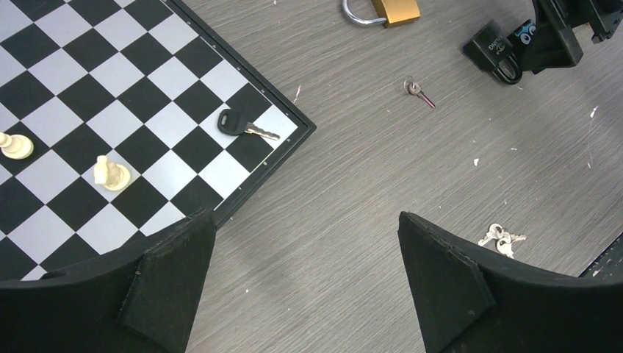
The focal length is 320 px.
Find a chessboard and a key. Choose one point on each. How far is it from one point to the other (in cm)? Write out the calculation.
Chessboard: at (124, 76), depth ≈ 31.0 cm
Key: at (232, 124), depth ≈ 31.8 cm
Difference across the image ≈ 11.5 cm
Depth difference = 31.8 − 31.0 = 0.8 cm
Total distance = √(difference across the image² + depth difference²) = √(11.5² + 0.8²) = 11.5 cm
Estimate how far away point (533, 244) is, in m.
0.395
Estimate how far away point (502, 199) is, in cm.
40.0
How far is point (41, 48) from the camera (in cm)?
30.0
